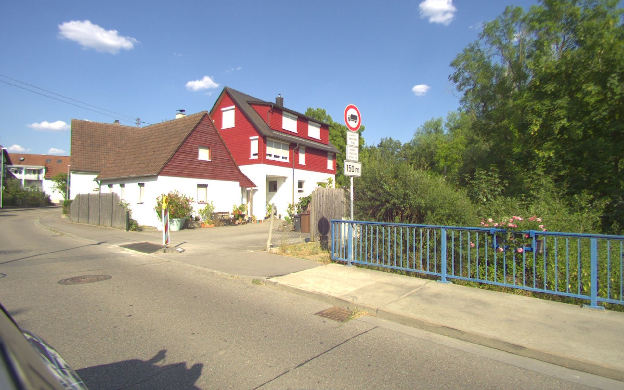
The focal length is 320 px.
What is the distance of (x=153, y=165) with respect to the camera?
19.0 m

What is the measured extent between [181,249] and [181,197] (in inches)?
356

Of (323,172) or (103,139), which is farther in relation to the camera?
(103,139)

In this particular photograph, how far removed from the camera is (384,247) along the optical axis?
306 inches

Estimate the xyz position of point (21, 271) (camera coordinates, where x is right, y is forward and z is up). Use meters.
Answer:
(-6.45, 7.34, -1.71)

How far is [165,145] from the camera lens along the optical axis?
20376mm

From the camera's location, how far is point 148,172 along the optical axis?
18.5 m

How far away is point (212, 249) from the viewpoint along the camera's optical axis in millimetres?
10467

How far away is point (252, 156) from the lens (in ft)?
81.7

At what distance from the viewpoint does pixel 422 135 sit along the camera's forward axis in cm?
5063

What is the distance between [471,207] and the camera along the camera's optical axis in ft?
22.8

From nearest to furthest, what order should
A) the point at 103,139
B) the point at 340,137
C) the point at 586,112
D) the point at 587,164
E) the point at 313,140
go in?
the point at 587,164 < the point at 586,112 < the point at 313,140 < the point at 103,139 < the point at 340,137

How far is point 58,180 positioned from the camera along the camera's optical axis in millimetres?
72634

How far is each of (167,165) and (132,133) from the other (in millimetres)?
24356

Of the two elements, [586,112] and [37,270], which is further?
[586,112]

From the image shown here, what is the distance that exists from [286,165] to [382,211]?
19123mm

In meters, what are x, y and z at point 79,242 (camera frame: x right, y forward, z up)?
(-9.53, 13.55, -1.97)

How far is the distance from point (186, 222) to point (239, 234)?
148 inches

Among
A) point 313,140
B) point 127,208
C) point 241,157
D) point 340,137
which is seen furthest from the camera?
point 340,137

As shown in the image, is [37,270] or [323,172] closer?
[37,270]

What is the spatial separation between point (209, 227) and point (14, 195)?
174 ft

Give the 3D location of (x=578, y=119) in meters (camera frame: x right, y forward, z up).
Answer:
(9.76, 11.65, 2.59)

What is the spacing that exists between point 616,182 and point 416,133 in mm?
42792
